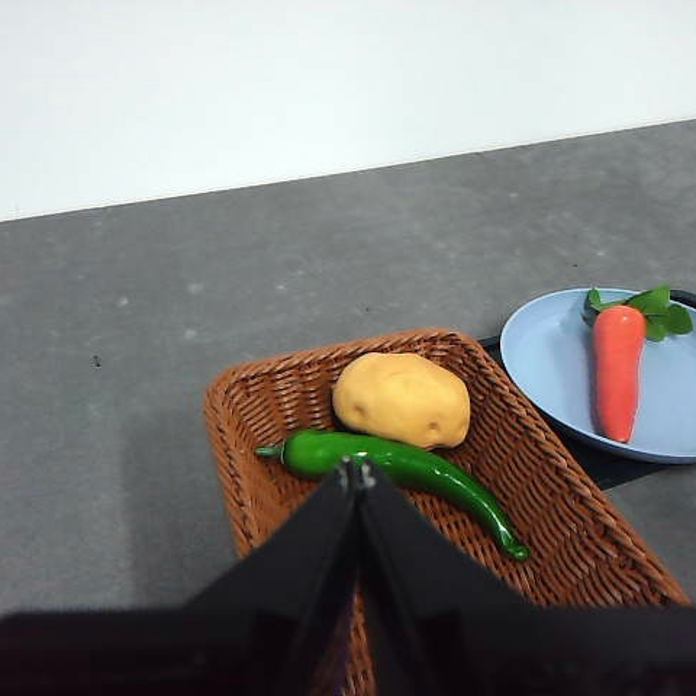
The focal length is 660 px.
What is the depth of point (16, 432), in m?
0.480
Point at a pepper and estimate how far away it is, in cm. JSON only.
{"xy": [311, 453], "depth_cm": 41.9}
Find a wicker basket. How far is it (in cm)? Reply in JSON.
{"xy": [587, 558], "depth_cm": 35.6}
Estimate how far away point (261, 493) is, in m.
0.393
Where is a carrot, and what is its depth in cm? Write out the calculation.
Position in the image: (621, 325)
Edges: (596, 373), (637, 373)
Apparent span = 637 − 596 = 41 px
Physical span ≈ 2.9 cm
Distance from the camera = focal length × physical span ÷ apparent span = 660 × 2.9 ÷ 41 = 46.7 cm
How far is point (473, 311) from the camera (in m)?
0.609
